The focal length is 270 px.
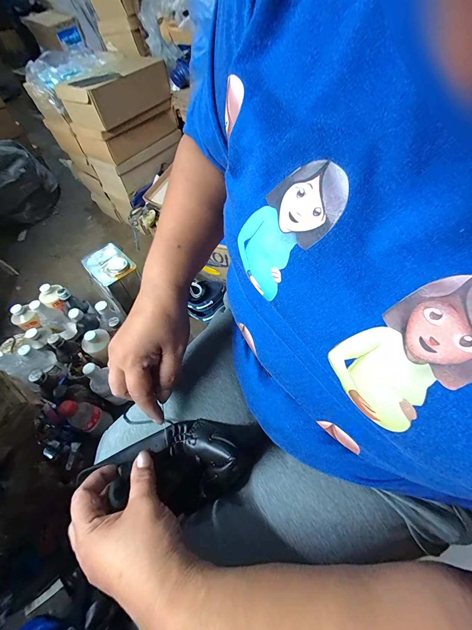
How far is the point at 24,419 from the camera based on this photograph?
1.395ft

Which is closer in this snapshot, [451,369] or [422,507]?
[451,369]

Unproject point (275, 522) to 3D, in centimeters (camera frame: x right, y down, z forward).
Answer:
(3.5, 18.8, 24.2)

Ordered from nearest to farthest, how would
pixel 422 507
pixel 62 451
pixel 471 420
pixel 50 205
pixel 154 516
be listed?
1. pixel 471 420
2. pixel 154 516
3. pixel 422 507
4. pixel 62 451
5. pixel 50 205

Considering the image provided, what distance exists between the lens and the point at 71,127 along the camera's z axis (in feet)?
3.005

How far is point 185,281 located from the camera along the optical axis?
0.282m

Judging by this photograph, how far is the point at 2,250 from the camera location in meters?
1.148

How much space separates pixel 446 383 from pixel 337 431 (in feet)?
0.355

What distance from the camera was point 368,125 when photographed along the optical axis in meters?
0.134

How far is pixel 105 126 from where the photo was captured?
0.815 m

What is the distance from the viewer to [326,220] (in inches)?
5.80

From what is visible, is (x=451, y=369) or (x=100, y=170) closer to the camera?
(x=451, y=369)

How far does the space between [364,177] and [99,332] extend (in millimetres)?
755

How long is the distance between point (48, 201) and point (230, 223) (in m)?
1.526

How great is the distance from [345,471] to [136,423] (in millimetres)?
222

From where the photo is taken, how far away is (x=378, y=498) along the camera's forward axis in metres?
0.242

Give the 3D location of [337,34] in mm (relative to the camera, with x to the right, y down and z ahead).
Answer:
(50, -139, 132)

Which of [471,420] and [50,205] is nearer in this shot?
[471,420]

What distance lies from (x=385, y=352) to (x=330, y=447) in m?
0.141

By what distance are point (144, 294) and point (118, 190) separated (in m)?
0.941

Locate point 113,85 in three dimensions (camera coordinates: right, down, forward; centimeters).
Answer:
(-35.7, -66.8, 77.6)

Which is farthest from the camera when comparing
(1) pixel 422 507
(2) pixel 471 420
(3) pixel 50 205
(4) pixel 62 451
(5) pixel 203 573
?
(3) pixel 50 205

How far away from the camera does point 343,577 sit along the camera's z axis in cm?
16.4
